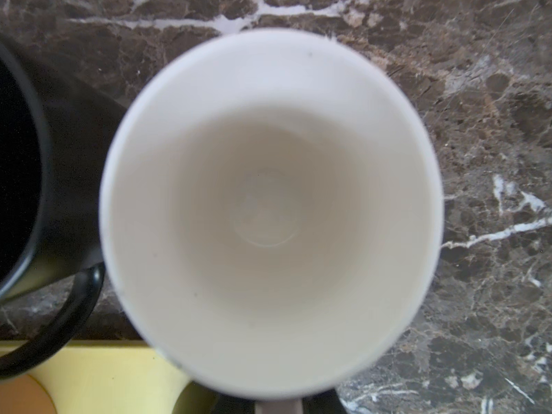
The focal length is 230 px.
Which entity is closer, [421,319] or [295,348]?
[295,348]

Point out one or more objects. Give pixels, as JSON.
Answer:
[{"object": "pale pink mug", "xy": [270, 204]}]

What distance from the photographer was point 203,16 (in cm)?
15.1

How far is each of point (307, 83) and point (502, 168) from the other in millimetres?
185

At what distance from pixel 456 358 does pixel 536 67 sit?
0.204 m

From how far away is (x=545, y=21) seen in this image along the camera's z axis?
158 mm

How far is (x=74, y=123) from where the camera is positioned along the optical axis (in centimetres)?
6.8

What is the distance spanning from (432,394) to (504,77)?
220 millimetres

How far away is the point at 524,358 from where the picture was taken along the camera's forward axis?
0.171 meters

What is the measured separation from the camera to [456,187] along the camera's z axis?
0.534 feet

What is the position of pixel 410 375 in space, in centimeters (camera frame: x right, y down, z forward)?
(9.9, 11.5, 16.9)

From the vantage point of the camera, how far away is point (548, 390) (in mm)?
173

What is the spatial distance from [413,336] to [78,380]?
234 mm

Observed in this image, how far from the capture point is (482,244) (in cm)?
16.6

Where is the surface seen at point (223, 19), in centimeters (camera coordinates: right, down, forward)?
(-3.5, -11.6, 15.1)

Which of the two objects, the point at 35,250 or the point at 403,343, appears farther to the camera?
the point at 403,343

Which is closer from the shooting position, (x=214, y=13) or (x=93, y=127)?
(x=93, y=127)

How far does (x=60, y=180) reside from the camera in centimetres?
6.2
